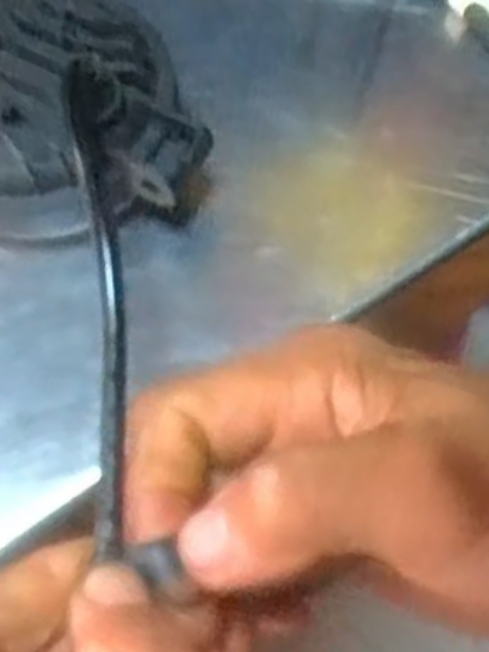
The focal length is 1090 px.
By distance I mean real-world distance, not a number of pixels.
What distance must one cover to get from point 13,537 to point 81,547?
5.1 centimetres

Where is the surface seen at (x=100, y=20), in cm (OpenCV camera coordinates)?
(-4.1, -8.6, 30.7)

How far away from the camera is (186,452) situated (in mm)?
244

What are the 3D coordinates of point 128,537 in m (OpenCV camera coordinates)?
(-0.025, 0.045, 0.235)

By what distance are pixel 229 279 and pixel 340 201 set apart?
4.0cm

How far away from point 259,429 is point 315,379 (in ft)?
0.056

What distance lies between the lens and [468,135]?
0.327 metres

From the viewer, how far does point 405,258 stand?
308mm

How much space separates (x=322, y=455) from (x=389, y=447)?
0.014 m

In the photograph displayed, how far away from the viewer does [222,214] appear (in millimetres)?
319

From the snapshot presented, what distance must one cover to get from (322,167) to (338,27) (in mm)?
57

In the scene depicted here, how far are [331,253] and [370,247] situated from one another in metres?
0.011

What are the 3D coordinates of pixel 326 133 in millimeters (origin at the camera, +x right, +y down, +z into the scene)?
(25, -58, 330)

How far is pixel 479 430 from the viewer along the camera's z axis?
8.85 inches

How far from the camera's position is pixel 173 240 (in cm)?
31.5

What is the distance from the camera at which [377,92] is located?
33.3cm

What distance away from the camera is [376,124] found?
0.328 m

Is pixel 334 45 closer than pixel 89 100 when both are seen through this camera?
No

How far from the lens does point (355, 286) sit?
1.003ft
